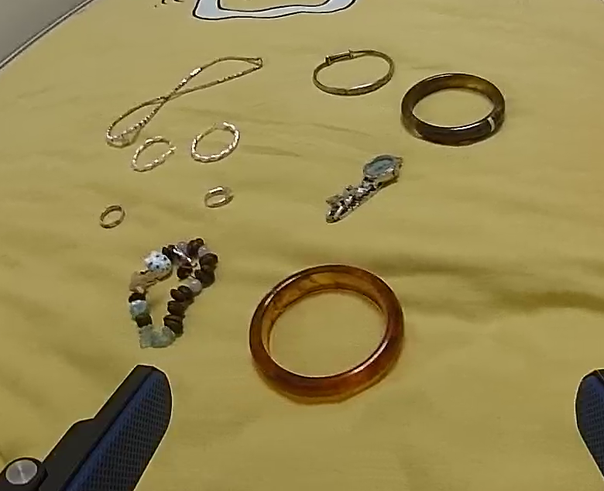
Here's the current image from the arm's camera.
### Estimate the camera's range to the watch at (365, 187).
29.1 cm

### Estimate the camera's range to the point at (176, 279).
28.2 cm

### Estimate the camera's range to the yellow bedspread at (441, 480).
16.5 cm

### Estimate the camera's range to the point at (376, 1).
47.5 cm

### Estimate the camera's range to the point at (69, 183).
37.4 cm

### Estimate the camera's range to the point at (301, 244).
27.3 cm

